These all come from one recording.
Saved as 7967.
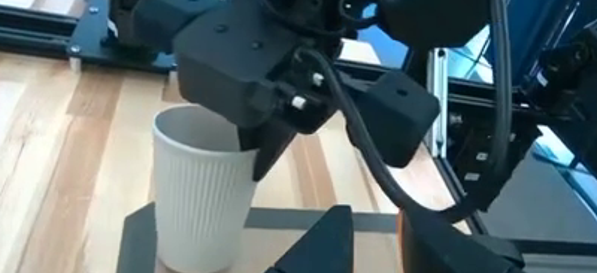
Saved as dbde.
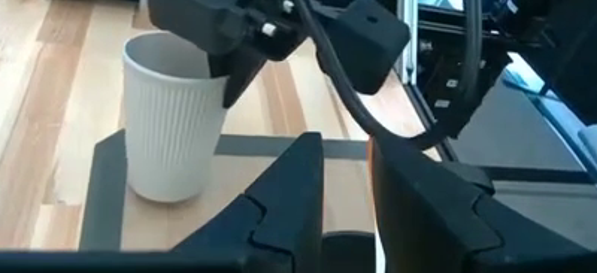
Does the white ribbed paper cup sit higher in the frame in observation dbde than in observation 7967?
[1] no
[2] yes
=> 2
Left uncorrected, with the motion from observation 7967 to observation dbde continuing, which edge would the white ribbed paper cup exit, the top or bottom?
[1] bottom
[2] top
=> 2
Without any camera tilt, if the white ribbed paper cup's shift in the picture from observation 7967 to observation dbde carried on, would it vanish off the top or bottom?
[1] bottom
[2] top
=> 2
